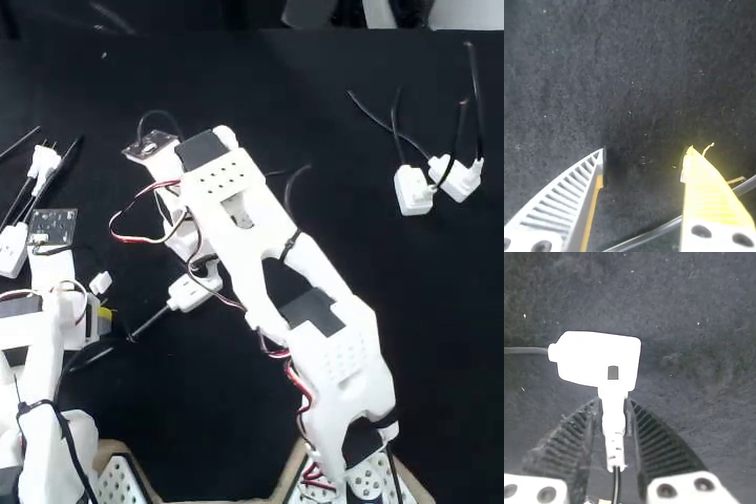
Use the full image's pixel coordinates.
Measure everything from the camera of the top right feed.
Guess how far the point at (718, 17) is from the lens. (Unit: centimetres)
11.0 cm.

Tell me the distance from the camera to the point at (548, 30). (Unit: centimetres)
11.2 cm.

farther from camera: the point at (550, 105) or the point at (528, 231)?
The point at (550, 105).

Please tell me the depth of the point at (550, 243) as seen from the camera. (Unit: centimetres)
6.4 cm.

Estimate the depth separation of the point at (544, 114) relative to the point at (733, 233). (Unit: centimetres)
4.8 cm.

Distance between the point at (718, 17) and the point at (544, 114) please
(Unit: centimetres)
9.6 cm.

